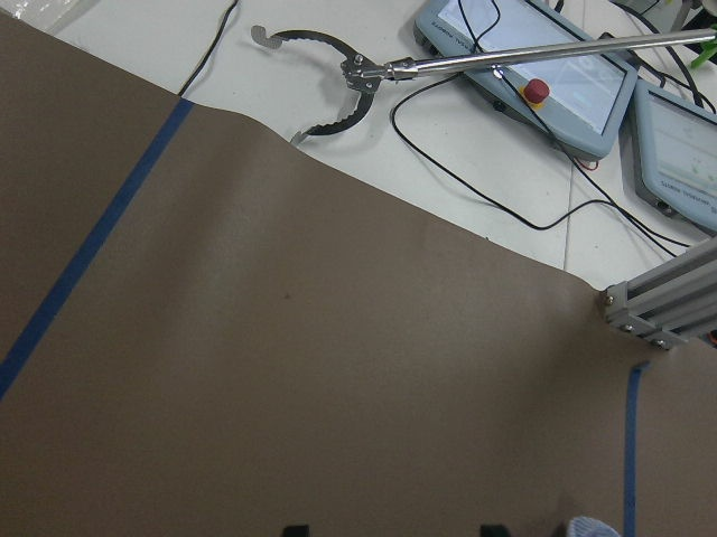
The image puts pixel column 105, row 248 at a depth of 30.7 cm.
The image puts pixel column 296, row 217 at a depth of 36.5 cm.
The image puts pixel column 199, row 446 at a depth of 28.4 cm.
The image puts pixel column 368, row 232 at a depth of 38.2 cm.
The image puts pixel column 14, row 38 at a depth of 34.0 cm.
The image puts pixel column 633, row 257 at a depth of 56.6 cm.
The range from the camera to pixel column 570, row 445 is 37.3 cm.
